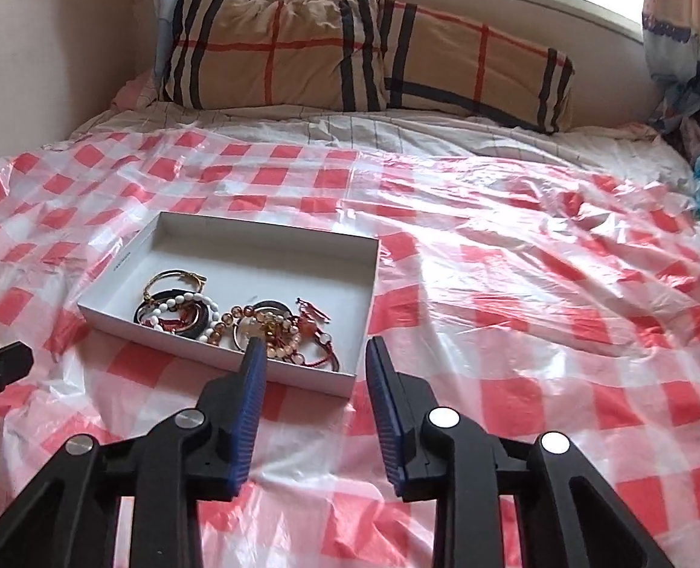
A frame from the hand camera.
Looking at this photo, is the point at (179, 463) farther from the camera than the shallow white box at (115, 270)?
no
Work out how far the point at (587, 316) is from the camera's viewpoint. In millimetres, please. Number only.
361
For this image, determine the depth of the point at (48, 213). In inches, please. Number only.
19.4
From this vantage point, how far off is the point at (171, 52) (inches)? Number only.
33.0
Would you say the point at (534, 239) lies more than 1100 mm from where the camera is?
no
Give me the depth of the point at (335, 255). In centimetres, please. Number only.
43.3
